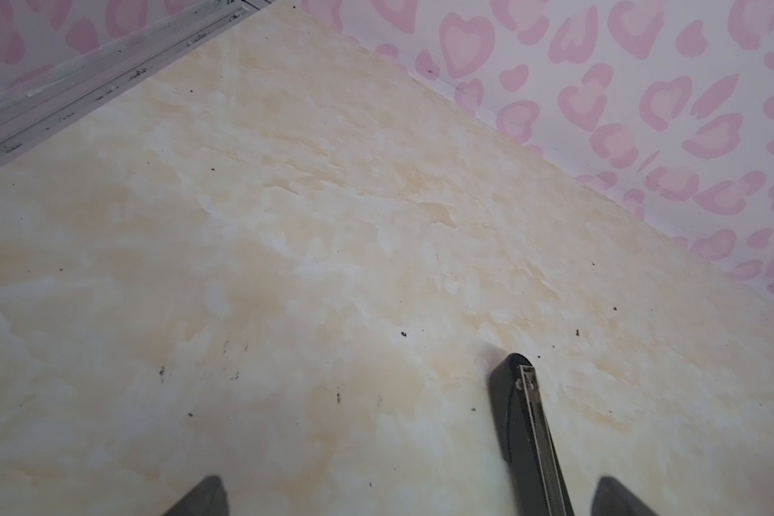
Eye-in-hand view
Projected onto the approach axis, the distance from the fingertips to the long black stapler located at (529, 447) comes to 4.3in.
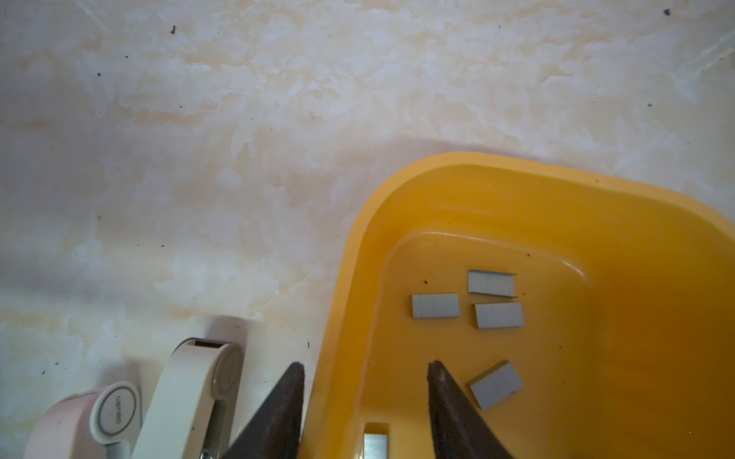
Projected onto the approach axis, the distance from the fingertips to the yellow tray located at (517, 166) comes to 1.6in.
